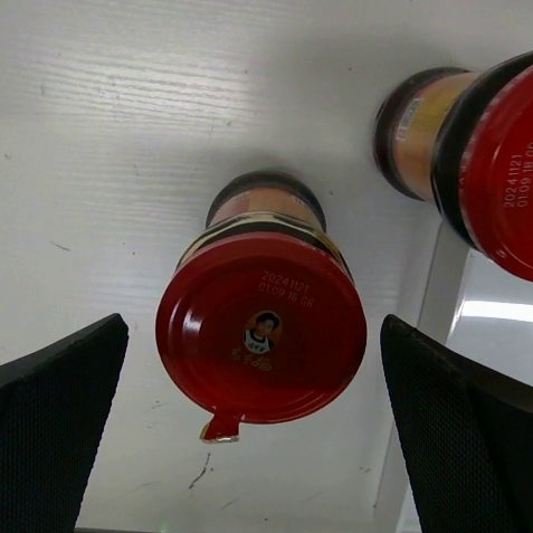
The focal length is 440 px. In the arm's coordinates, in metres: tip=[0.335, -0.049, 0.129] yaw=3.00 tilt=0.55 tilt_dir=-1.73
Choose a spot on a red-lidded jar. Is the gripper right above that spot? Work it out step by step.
Red-lidded jar: at (515, 145)
Spot straight below the gripper: (250, 321)
Gap right in the picture ≈ 0.070 m
Gap up in the picture ≈ 0.060 m
Picture right, in the arm's axes = (cos(yaw), sin(yaw)) = (cos(3.00), sin(3.00)) = (-0.990, 0.141)
Picture up, in the arm's axes = (-sin(yaw), cos(yaw)) = (-0.141, -0.990)
Move = gap right · picture right + gap up · picture up = 0.070 · (-0.990, 0.141) + 0.060 · (-0.141, -0.990) = (-0.078, -0.050) m
Goal = tip + move = (0.335, -0.049) + (-0.078, -0.050) = (0.257, -0.099) m
Distance to move = √((-0.078)² + (-0.050)²) = 0.093 m
Lined up (within 0.02 m)? 0.093 ≥ 0.02, so no
